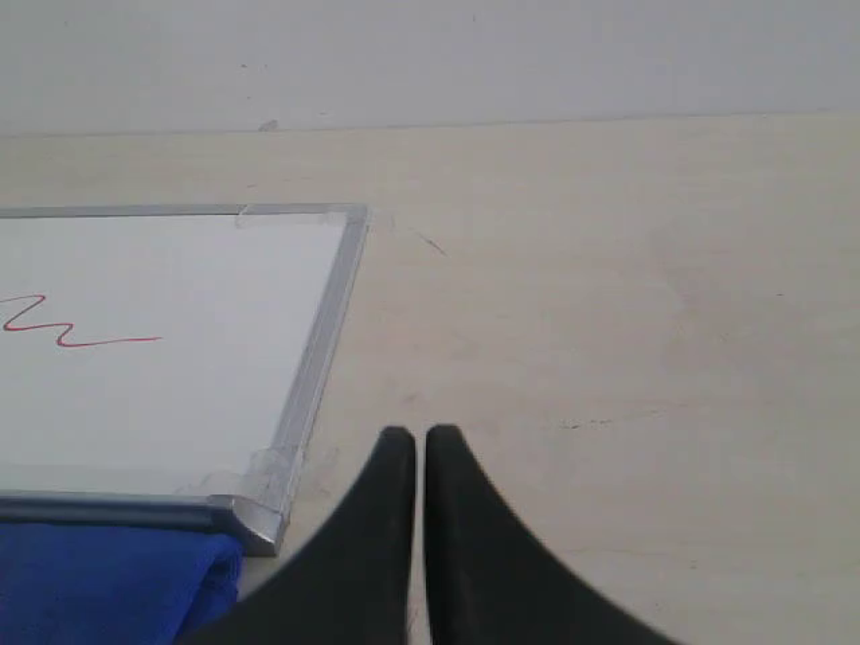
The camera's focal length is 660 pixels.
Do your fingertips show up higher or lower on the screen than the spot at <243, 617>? Higher.
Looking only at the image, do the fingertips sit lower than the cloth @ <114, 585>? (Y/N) N.
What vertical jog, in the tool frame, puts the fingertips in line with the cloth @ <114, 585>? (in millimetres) Down by 120 mm.
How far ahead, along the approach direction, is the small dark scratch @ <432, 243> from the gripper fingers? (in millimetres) 375 mm.
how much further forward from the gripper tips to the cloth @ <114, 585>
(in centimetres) 10.0 cm.
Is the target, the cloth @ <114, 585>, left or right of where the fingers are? Left.
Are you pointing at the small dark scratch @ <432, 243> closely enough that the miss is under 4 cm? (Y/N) N.
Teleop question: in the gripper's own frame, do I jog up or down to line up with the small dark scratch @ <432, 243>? Down.
